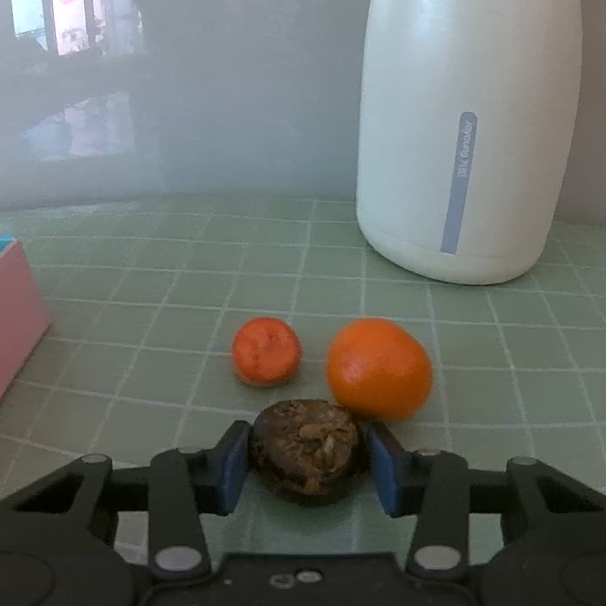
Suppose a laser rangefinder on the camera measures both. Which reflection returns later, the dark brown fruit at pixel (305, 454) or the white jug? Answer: the white jug
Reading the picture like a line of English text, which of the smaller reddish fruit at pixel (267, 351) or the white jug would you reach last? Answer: the white jug
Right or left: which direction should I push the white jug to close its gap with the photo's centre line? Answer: left
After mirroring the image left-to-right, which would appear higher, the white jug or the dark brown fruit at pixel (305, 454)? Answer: the white jug
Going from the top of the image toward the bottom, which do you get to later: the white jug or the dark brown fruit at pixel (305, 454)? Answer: the dark brown fruit
